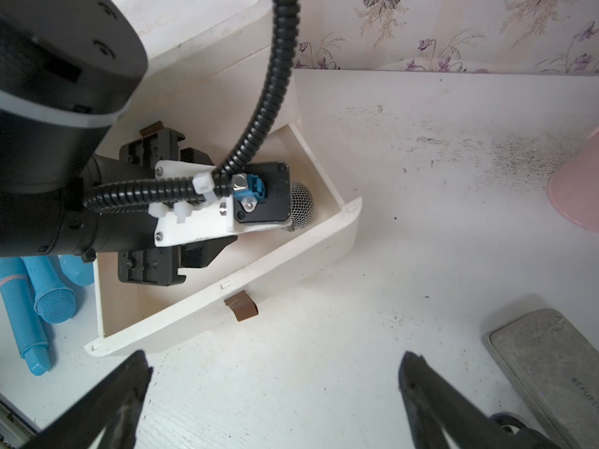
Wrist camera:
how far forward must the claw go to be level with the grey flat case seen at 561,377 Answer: ~8.3cm.
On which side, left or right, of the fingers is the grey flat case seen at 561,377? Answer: Right.
